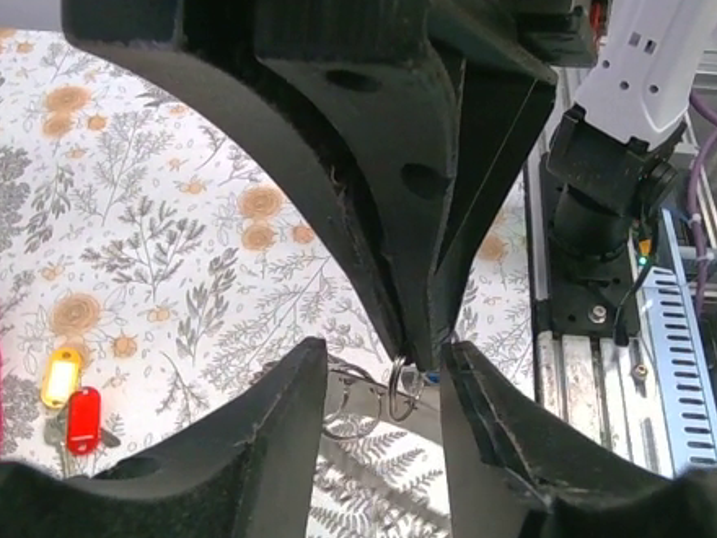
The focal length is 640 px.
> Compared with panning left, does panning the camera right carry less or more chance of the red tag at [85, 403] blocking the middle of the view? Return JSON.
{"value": "less"}
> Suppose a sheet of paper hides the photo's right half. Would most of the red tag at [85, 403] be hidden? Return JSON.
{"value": "no"}
